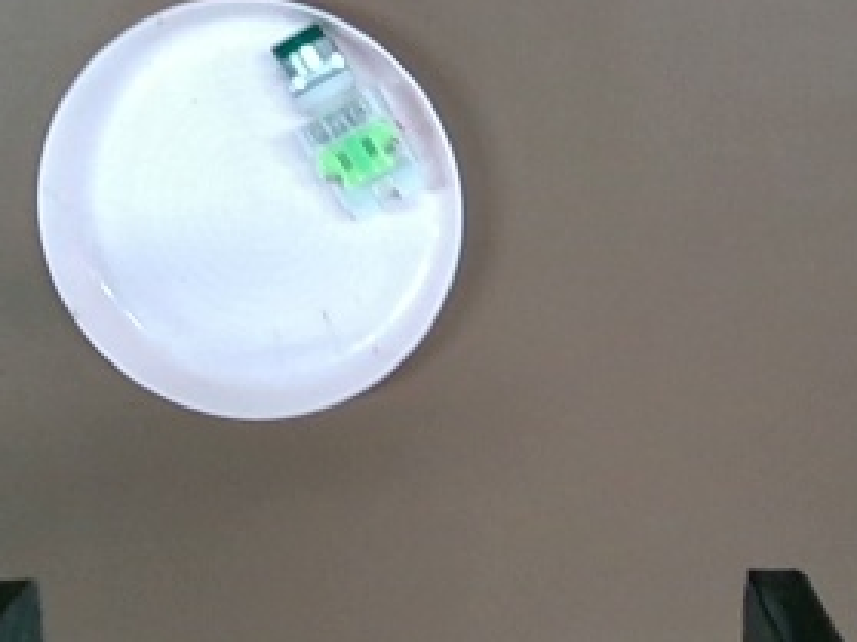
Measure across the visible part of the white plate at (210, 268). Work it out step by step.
True size: about 18.6 cm
Opposite edges: (38, 207), (462, 207)
Apparent size = 462 - 38 = 424 px
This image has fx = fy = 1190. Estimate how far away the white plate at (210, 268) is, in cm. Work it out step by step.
Depth = focal length * true size / apparent size = 1190 * 18.6 / 424 = 52.2 cm
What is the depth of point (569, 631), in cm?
55.2
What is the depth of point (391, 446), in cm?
54.4
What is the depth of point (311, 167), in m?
0.53
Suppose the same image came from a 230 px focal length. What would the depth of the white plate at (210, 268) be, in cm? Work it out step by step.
Depth = focal length * true size / apparent size = 230 * 18.6 / 424 = 10.1 cm
